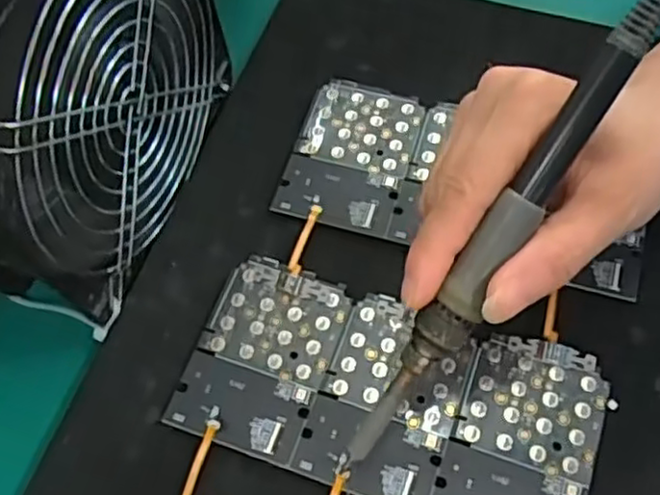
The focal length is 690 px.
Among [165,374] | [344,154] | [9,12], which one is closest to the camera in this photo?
[9,12]

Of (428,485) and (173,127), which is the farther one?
(173,127)

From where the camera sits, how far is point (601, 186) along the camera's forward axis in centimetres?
22.7

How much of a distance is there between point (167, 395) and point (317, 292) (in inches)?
2.96

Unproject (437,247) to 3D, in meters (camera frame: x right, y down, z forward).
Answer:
(0.036, 0.000, 0.232)

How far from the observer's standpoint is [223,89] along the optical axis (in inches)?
14.14

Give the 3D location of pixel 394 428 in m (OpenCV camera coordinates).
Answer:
(0.026, 0.072, 0.277)

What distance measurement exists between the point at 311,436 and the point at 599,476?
0.11m

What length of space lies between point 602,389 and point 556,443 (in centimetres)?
3.0

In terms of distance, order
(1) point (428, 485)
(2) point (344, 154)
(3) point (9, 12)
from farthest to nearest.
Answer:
(2) point (344, 154) > (1) point (428, 485) > (3) point (9, 12)

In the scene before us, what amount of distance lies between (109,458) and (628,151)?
22.9 centimetres

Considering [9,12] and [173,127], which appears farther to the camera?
[173,127]

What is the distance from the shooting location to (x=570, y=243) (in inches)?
8.73

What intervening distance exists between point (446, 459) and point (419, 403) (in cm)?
2.4

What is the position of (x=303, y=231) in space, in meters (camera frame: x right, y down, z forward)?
(-0.012, -0.007, 0.321)

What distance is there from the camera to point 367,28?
37.1cm

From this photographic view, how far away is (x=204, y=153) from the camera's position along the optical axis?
1.136 feet

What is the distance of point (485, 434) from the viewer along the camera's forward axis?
27.3 centimetres

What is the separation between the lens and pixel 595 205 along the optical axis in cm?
22.6

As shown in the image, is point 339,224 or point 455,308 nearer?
point 455,308

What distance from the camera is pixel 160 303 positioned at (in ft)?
1.03

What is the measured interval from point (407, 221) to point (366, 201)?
0.02 meters

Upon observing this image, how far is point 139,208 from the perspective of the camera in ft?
0.99
